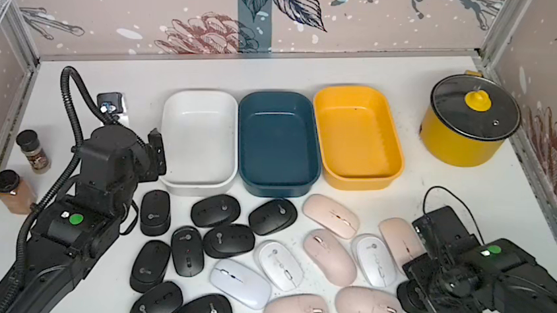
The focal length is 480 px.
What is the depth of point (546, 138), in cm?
103.9
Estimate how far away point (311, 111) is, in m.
1.040
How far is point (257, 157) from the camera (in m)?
1.017
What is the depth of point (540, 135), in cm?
106.3
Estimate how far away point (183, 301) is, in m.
0.824
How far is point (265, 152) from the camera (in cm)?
103.6
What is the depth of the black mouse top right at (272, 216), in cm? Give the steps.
Endpoints: (247, 225), (297, 208)
Actual size ≈ 10.1 cm
Size in pixels = sqrt((297 - 247)^2 + (225 - 208)^2) = 53 px
Distance = focal length * actual size / size in pixels = 480 * 10.1 / 53 = 91.5 cm
